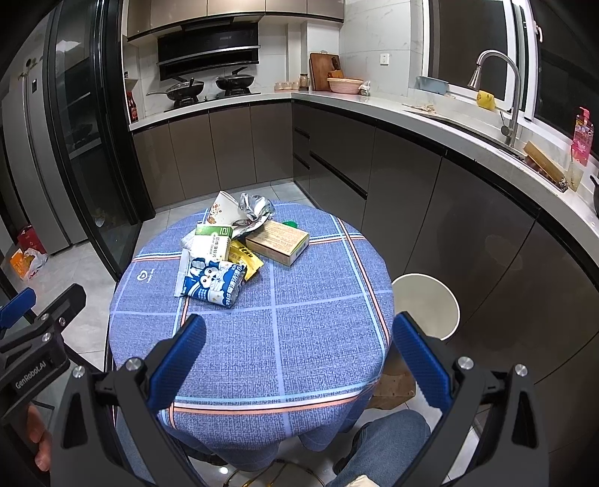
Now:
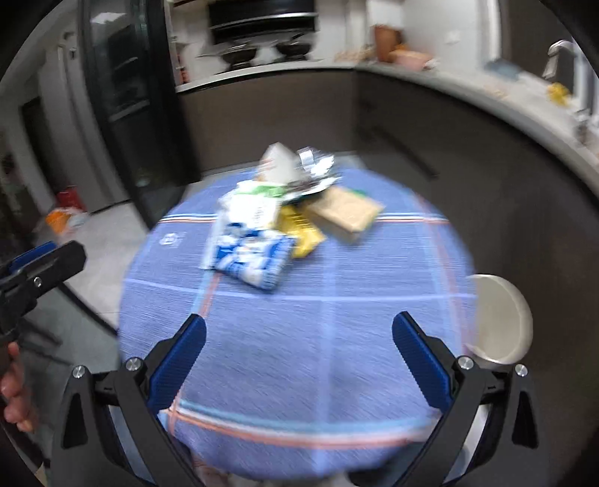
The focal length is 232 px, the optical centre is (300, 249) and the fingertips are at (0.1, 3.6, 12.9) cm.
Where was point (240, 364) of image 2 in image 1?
[215, 361]
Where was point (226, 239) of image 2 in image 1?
[192, 271]
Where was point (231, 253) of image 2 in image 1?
[197, 282]
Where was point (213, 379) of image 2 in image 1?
[197, 375]
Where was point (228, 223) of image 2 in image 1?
[192, 258]
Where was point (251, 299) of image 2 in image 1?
[216, 314]
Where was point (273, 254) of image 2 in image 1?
[229, 279]
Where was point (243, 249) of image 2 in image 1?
[206, 277]
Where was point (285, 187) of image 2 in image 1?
[231, 227]
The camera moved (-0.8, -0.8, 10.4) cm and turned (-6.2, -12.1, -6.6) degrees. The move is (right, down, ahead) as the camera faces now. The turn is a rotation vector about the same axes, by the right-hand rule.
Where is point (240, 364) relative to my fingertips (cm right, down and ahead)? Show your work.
In image 1: (215, 361)
Lens distortion: too large to triangulate
Depth ≈ 22.9 cm
Right of the camera ≈ -6.8 cm
Down from the camera ≈ 12.7 cm
Offset = (right, down, depth) - fingertips = (-6.8, 12.7, 22.9) - (0.1, 3.6, 12.9) = (-6.9, 9.1, 10.0) cm
Is that point where the fingertips would close? no
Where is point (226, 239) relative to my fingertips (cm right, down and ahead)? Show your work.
In image 1: (192, 271)
Lens distortion: too large to triangulate
Depth ≈ 32.5 cm
Right of the camera ≈ -10.8 cm
Down from the camera ≈ -1.5 cm
Offset = (right, down, depth) - fingertips = (-10.8, -1.5, 32.5) - (0.1, 3.6, 12.9) = (-10.9, -5.1, 19.6) cm
Is that point where the fingertips would close? no
